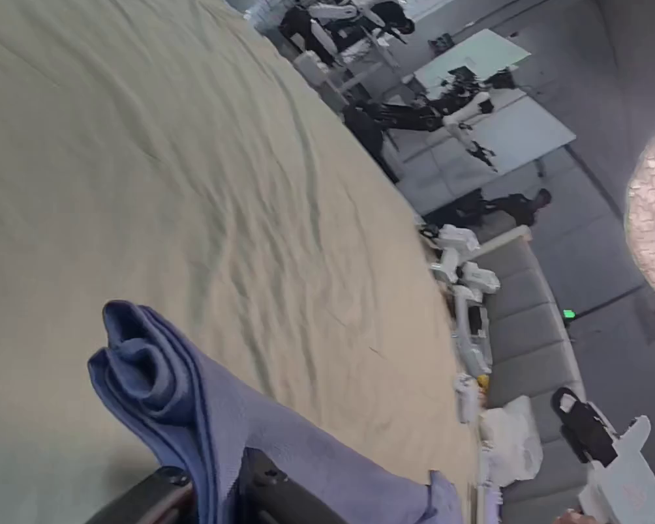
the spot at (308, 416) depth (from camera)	13.8 inches
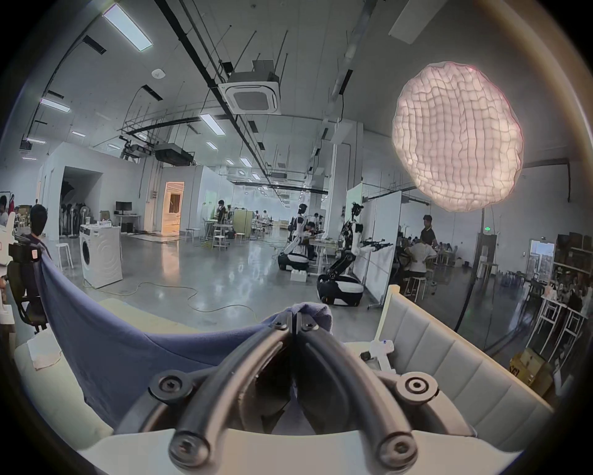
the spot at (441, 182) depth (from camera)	29.7 inches
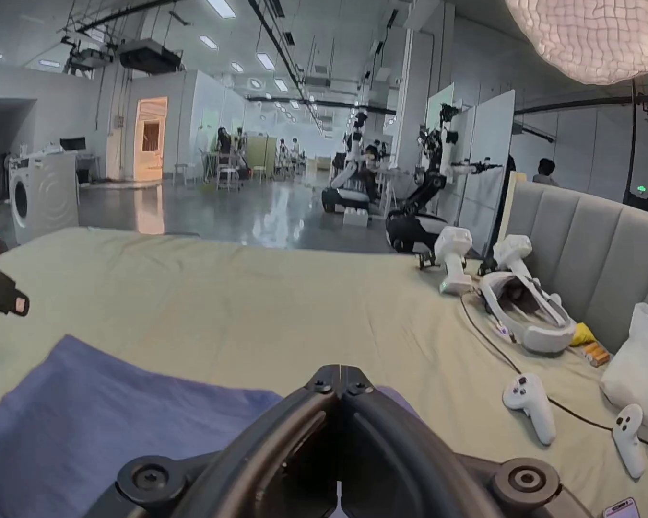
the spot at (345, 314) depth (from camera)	22.5 inches
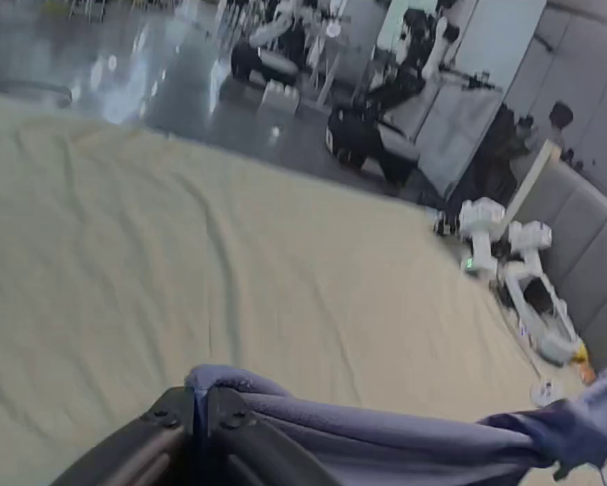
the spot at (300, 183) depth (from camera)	39.5 inches
